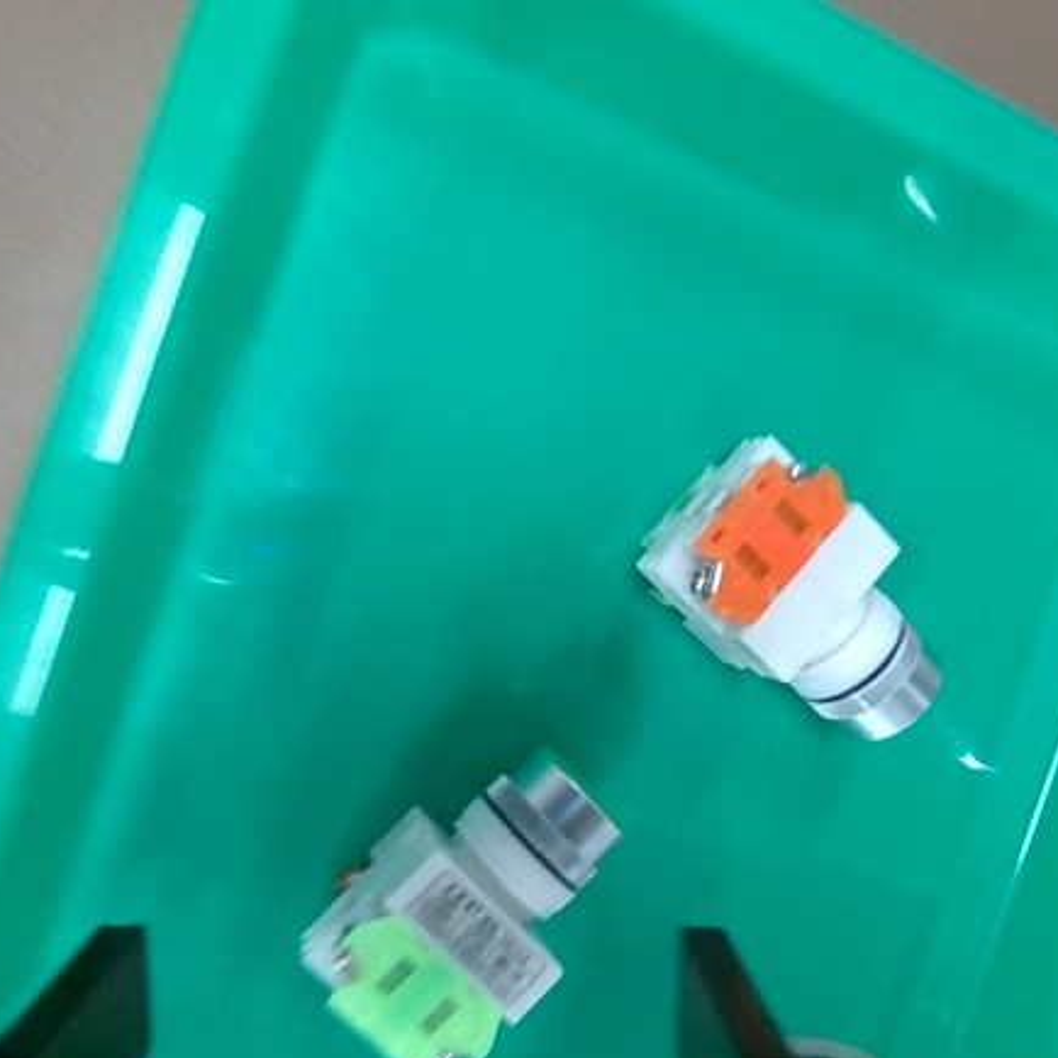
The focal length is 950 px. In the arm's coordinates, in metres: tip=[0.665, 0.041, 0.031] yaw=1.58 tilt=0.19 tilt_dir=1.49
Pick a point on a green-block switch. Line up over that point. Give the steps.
Green-block switch: pixel (447, 937)
Going straight down, the gripper lands at: (402, 901)
Offset right in the picture ≈ 0.009 m
Offset up in the picture ≈ -0.008 m
Picture right, in the arm's axes = (cos(yaw), sin(yaw)) = (cos(1.58), sin(1.58)) = (-0.009, 1.000)
Picture up, in the arm's axes = (-sin(yaw), cos(yaw)) = (-1.000, -0.009)
Move = offset right × picture right + offset up × picture up = 0.009 × (-0.009, 1.000) + (-0.008) × (-1.000, -0.009) = (0.008, 0.009) m
New position = tip + move = (0.665, 0.041) + (0.008, 0.009) = (0.673, 0.050) m
Length of the move = √(0.008² + 0.009²) = 0.012 m
Lined up before the move (within 0.02 m)? 0.012 < 0.02, so yes
